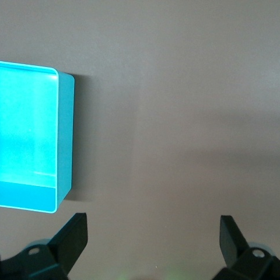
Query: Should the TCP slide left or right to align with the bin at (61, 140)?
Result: left
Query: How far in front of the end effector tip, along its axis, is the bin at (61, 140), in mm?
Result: ~341 millimetres
